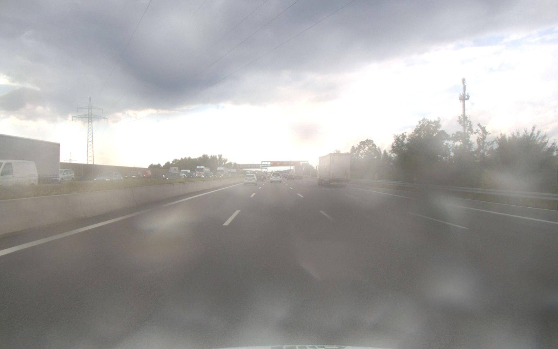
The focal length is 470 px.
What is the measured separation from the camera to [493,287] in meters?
6.44

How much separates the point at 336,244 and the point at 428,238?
2.58 m

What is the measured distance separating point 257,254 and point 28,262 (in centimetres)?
398

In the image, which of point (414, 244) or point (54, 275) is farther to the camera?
point (414, 244)

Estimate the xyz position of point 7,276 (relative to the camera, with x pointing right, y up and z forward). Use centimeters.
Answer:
(-406, -147, 691)

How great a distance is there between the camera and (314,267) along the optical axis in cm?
770

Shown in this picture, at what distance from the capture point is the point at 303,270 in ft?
24.6

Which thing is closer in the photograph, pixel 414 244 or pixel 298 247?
pixel 298 247

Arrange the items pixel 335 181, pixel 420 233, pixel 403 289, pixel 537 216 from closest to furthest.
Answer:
pixel 403 289
pixel 420 233
pixel 537 216
pixel 335 181

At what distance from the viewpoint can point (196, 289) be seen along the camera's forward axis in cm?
622

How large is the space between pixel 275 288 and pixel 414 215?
12732 mm

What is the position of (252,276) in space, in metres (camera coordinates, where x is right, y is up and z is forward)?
(-0.46, -1.50, 7.03)

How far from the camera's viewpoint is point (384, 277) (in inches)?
275

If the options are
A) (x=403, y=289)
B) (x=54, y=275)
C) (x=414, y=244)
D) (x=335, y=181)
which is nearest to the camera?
(x=403, y=289)

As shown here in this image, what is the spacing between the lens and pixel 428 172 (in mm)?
57920

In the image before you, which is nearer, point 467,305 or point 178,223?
point 467,305

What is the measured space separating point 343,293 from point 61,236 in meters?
7.89

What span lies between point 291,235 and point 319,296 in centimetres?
567

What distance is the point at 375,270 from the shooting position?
7.57 m

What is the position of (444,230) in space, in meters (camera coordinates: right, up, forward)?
(4.52, -1.58, 13.22)

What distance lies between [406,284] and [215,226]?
773 cm

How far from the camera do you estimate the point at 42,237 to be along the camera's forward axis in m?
11.0

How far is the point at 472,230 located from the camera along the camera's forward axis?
13.2 m
